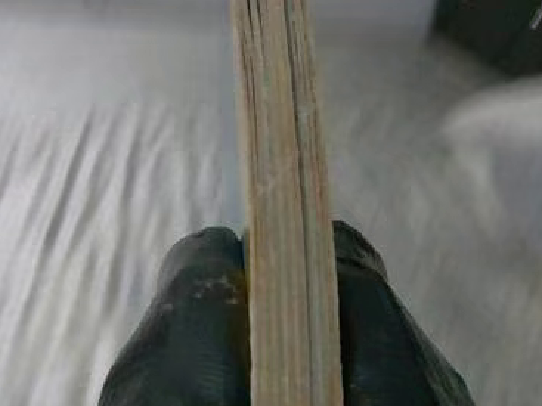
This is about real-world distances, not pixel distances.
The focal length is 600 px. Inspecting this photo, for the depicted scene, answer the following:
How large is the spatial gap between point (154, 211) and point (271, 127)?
1.925 feet

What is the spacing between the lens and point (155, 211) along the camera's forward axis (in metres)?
0.645

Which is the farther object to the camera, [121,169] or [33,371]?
[121,169]

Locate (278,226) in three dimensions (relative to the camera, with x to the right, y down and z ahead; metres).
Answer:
(0.001, 0.003, 0.065)

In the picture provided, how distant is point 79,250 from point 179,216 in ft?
0.397

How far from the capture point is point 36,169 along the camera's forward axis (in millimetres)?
691

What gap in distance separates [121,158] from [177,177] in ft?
0.269

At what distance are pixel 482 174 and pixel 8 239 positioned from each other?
55.6 cm

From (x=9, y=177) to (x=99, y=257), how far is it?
18.9 cm

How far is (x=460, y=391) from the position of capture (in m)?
0.067

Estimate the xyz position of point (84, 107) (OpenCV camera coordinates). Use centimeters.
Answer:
(-27.5, -14.1, 87.3)

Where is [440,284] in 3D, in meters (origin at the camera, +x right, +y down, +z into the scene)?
(0.165, 0.080, 0.603)

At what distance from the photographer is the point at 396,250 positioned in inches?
25.46

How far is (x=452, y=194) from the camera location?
79.4 cm

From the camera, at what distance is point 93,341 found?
0.460m

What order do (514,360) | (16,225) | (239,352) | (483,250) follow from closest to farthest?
1. (239,352)
2. (514,360)
3. (16,225)
4. (483,250)

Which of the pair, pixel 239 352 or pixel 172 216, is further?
pixel 172 216

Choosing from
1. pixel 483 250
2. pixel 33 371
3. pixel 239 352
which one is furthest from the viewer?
pixel 483 250

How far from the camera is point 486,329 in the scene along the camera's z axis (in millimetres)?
549

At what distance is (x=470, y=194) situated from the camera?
794mm

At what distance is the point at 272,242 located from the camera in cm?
6.5

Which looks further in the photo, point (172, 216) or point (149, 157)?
point (149, 157)

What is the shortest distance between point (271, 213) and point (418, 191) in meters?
0.740
